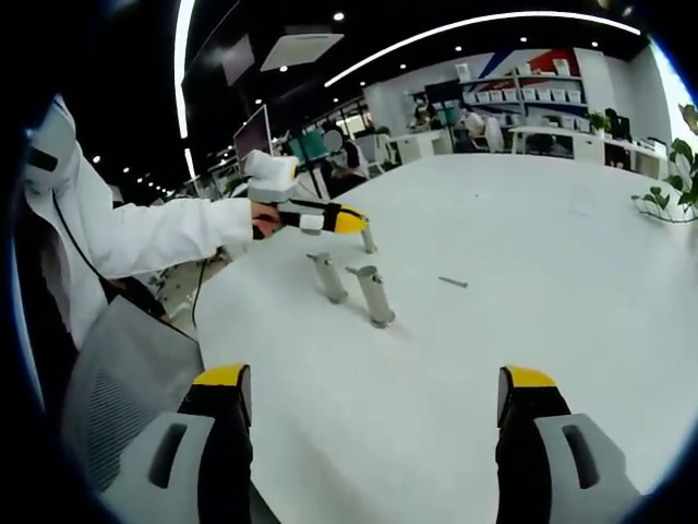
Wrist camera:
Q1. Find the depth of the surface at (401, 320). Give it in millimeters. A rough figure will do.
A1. roughly 233 millimeters

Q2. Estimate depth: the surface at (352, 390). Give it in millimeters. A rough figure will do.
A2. roughly 179 millimeters

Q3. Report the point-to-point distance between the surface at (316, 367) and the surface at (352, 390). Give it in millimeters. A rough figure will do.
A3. roughly 50 millimeters

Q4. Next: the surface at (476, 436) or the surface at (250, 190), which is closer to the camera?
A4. the surface at (476, 436)

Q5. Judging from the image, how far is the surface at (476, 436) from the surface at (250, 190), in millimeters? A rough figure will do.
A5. roughly 372 millimeters

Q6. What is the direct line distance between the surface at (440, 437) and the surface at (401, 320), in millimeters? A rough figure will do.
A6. roughly 128 millimeters

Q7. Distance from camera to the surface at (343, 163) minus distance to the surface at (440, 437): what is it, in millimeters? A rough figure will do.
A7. roughly 2279 millimeters

